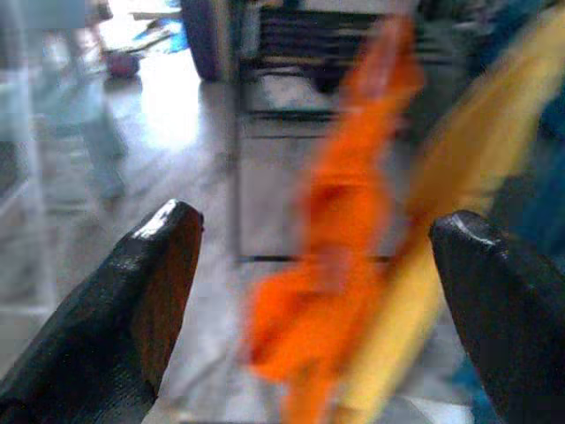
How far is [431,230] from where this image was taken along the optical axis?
0.330 ft

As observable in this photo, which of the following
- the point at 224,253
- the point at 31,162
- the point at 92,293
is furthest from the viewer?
the point at 224,253

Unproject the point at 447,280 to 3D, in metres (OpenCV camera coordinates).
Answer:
(0.042, 0.019, 0.092)

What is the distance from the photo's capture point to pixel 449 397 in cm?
80.2

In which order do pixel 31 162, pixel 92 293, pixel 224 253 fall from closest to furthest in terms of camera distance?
pixel 92 293 → pixel 31 162 → pixel 224 253

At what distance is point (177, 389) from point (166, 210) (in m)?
0.823

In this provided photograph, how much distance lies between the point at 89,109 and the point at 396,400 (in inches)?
43.40

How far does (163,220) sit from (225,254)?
0.961m

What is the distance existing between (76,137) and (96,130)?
57 mm

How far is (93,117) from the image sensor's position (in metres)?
0.998

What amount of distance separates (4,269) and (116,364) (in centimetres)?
111.3

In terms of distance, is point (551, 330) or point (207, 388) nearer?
point (551, 330)

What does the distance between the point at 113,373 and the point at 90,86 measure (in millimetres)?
1277

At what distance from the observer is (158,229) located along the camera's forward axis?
7.7cm

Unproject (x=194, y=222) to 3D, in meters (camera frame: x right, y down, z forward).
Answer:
(-0.023, 0.004, 0.095)

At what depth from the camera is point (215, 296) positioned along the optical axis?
93.1 centimetres

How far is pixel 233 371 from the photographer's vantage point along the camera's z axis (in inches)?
31.99

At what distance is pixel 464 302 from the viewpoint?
85mm

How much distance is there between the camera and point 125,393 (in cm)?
6.2

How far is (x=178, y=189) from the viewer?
1202 mm

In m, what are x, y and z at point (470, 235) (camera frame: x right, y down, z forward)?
(0.042, 0.006, 0.081)

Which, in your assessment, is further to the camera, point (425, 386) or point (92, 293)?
point (425, 386)

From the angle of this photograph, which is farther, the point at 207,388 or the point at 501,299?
the point at 207,388
